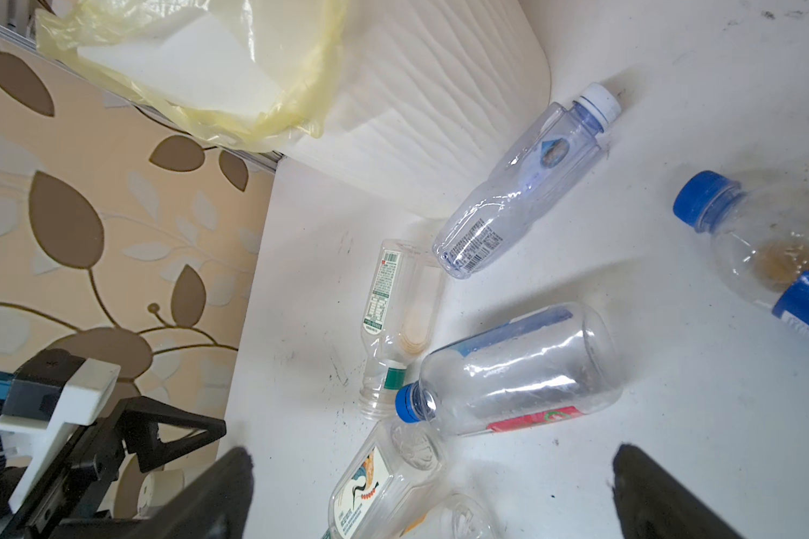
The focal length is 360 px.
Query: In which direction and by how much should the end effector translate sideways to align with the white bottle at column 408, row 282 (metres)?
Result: Left by 0.022 m
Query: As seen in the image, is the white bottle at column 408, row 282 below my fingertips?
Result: No
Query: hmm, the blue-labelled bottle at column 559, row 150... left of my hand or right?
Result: Right
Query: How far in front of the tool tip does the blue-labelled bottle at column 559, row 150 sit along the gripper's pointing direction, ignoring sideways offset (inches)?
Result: 8.8 in
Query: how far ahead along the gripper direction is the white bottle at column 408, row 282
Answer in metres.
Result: 0.241 m
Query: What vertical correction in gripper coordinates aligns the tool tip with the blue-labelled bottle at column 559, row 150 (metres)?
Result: Up by 0.036 m
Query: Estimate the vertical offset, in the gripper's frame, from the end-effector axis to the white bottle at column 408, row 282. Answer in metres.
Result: Down by 0.082 m
